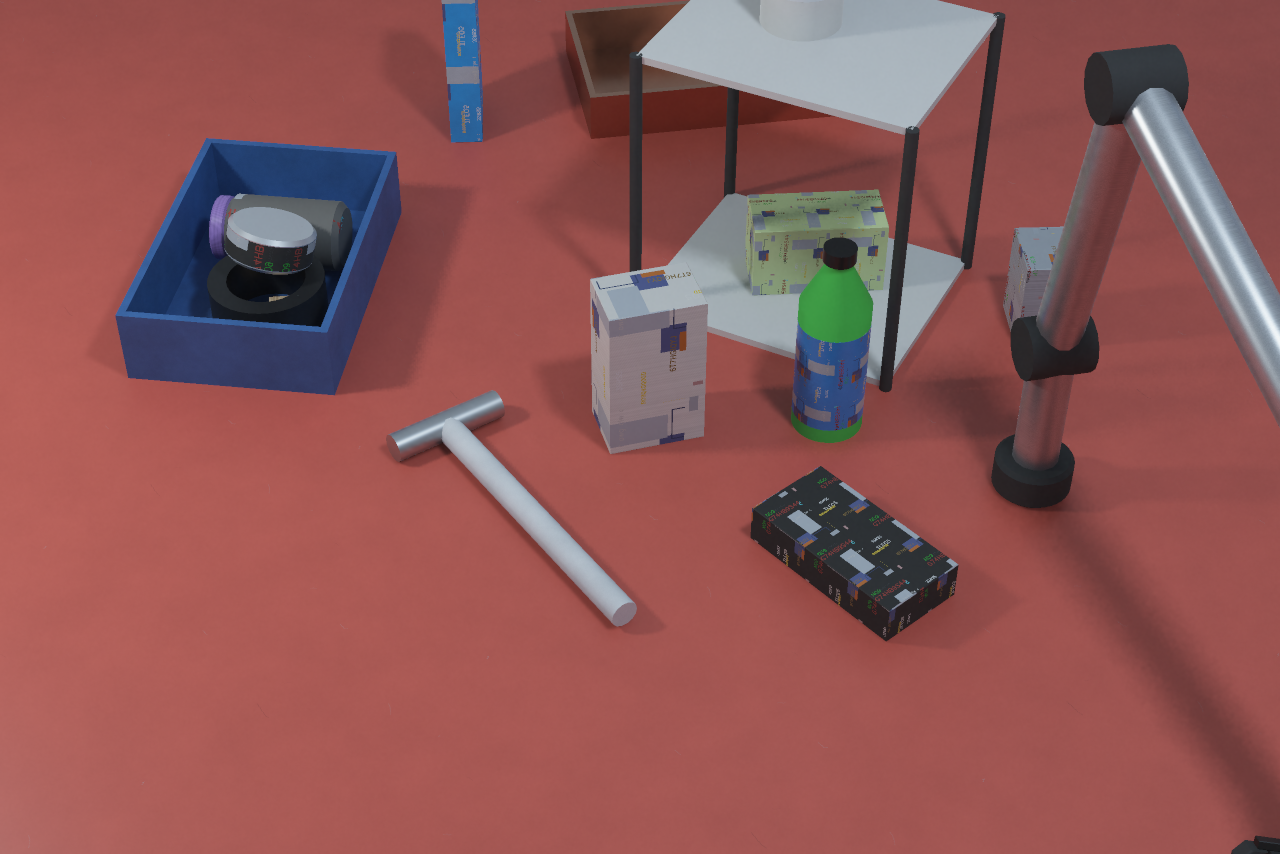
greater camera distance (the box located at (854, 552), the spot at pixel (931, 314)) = spot at pixel (931, 314)
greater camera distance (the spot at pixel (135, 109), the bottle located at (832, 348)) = spot at pixel (135, 109)
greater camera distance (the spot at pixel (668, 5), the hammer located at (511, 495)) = spot at pixel (668, 5)
